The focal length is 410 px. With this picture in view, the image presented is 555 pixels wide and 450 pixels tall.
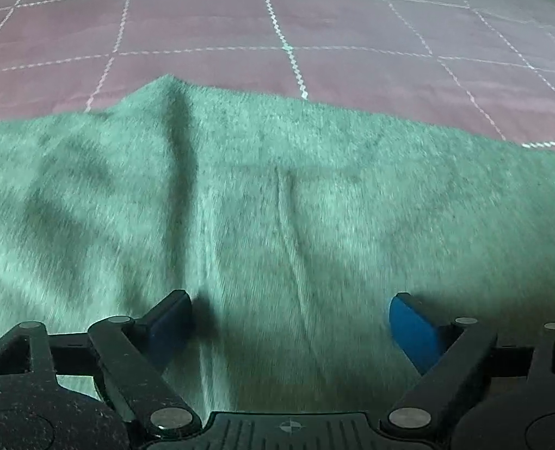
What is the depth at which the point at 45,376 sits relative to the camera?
0.223 feet

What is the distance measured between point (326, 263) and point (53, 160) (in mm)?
132

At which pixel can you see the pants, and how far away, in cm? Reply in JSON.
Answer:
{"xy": [237, 198], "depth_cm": 16.6}

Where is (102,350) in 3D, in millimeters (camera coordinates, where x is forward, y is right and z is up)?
(84, -40, -29)

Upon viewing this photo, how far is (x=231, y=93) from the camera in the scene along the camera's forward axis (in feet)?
0.71

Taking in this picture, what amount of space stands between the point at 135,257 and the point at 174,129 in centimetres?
7.8

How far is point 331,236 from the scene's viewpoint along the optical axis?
15.8cm

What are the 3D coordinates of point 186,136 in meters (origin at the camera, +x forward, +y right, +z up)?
(0.192, -0.044, 0.043)

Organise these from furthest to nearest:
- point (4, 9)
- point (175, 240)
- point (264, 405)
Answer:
point (4, 9) → point (175, 240) → point (264, 405)

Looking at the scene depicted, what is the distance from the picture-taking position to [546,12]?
1.870 ft

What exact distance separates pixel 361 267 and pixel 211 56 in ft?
0.68

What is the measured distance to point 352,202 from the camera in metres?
0.17

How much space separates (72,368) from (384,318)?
10.5cm

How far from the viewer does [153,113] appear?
0.20 meters

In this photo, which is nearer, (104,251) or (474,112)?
(104,251)

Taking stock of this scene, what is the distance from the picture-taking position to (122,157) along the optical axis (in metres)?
0.17

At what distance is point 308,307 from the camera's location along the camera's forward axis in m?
0.14
